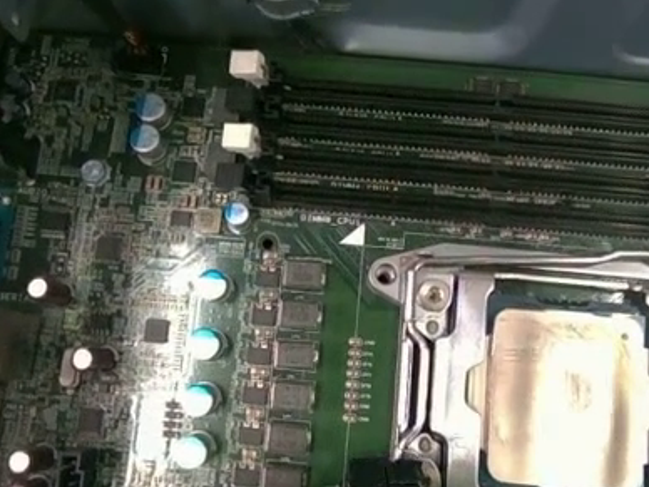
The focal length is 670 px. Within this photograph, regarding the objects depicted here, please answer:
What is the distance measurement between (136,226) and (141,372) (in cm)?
3.9

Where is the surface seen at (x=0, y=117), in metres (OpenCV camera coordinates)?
(-0.080, -0.031, 0.165)

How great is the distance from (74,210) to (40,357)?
4.0cm

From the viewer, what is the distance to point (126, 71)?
0.189m

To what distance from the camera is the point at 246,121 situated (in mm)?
173

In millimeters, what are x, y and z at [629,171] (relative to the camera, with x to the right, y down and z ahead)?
(84, -20, 180)

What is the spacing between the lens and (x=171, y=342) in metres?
0.175

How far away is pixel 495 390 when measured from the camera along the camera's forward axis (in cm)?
16.4

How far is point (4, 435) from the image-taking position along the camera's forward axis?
0.171 m

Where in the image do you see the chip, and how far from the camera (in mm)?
(561,399), 163 mm

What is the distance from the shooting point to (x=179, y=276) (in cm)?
17.8

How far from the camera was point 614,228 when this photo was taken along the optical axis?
17.7 centimetres

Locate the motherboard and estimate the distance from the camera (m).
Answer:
(311, 377), 0.172 m

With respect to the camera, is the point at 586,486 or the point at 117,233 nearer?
the point at 586,486

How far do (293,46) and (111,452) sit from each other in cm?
12.1

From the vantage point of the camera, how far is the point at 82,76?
0.621 feet

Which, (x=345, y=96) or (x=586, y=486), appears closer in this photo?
(x=586, y=486)

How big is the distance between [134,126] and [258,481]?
101mm
